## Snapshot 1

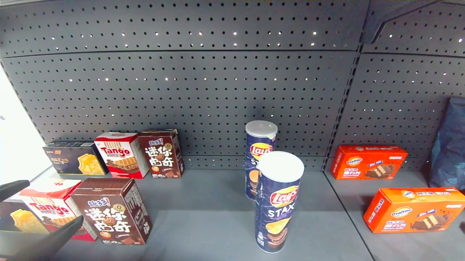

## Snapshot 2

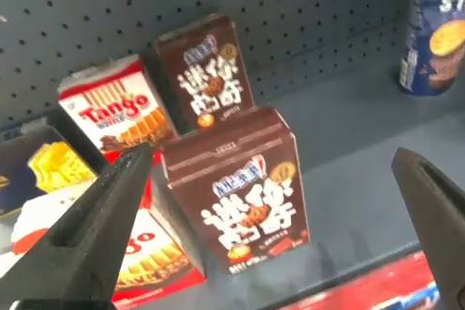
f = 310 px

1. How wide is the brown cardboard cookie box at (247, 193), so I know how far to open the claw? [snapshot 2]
3.7 in
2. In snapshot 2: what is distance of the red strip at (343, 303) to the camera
11.7 in
